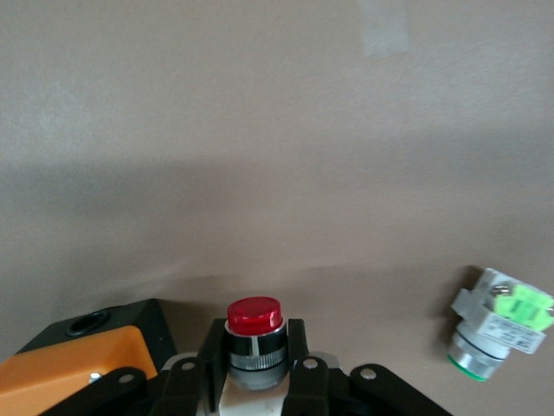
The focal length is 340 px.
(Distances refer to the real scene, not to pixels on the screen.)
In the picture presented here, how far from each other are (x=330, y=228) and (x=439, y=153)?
0.247 ft

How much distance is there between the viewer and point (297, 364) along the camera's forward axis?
11.8 centimetres

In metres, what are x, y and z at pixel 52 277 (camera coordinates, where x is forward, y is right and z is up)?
(0.195, -0.134, -0.039)

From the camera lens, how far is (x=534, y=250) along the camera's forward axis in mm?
207

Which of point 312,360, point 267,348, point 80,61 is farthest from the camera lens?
point 80,61

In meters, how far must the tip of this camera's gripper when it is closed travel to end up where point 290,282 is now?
0.047

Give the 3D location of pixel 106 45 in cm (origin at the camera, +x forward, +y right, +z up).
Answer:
(17.0, -8.9, 8.5)

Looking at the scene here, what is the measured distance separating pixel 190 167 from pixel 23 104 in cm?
9.1

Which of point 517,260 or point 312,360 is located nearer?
point 312,360

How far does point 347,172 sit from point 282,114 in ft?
0.159

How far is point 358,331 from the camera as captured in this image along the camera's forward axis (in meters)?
0.213

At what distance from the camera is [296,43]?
17.4cm

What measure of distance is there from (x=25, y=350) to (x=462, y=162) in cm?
25.9

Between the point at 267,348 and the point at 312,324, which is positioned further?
the point at 312,324

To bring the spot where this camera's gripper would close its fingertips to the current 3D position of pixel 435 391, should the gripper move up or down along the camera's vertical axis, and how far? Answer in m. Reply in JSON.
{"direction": "down", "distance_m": 0.060}

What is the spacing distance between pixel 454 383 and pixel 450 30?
220 mm

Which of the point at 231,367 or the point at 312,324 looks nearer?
the point at 231,367

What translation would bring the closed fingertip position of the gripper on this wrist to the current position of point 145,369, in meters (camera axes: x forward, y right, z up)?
(0.002, -0.057, -0.017)

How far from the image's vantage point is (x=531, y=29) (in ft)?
0.584

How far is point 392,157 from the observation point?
7.46 inches

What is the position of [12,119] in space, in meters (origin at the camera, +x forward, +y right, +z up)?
(0.175, -0.141, 0.049)

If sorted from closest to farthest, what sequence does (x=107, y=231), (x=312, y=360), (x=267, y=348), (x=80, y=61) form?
(x=312, y=360) → (x=267, y=348) → (x=80, y=61) → (x=107, y=231)

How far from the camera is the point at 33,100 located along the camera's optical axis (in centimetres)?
17.4

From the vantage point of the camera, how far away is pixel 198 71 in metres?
0.175

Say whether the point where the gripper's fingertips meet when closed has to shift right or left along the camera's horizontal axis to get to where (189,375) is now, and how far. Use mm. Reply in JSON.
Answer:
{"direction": "left", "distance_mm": 20}

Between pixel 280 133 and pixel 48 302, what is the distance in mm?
169

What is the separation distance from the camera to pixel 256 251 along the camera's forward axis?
198mm
